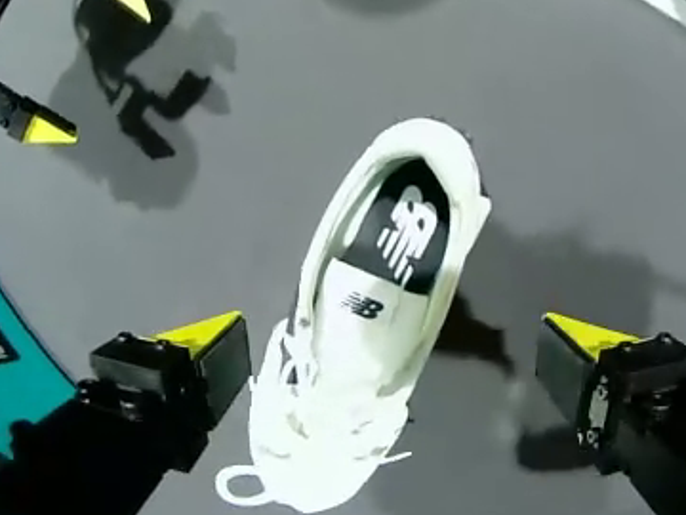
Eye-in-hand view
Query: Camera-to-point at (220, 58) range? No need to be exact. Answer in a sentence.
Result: The distance from the camera to the point at (220, 58) is 13 inches.
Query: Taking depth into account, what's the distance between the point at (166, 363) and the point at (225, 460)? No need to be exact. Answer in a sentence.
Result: As the crow flies, the point at (166, 363) to the point at (225, 460) is 12 inches.
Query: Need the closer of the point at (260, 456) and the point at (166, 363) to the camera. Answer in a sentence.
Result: Comparing the point at (260, 456) and the point at (166, 363), the smaller distance from the camera belongs to the point at (166, 363).
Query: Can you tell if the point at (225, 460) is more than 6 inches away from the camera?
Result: yes
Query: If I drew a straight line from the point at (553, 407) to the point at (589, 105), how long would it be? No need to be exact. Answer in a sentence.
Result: A string stretched from the point at (553, 407) to the point at (589, 105) would measure 10 inches.
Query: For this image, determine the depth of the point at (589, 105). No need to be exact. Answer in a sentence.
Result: From where the picture was taken, the point at (589, 105) is about 10 inches away.
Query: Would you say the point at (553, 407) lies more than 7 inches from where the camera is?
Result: yes
